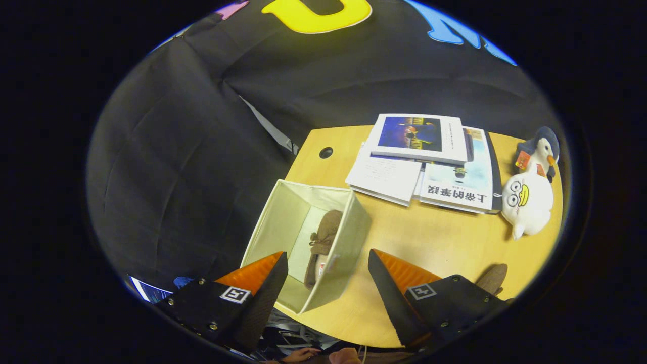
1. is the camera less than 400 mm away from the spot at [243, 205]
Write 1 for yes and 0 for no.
0
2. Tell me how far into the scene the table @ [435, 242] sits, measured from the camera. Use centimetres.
About 30.0 cm from the camera.
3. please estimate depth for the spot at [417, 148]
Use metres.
The spot at [417, 148] sits about 0.330 m away.
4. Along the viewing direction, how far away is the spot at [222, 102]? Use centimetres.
The spot at [222, 102] sits about 59.0 cm away.
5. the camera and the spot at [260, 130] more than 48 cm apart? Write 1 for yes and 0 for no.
1
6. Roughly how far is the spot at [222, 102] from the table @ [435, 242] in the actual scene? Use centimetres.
I get 104.6 cm.
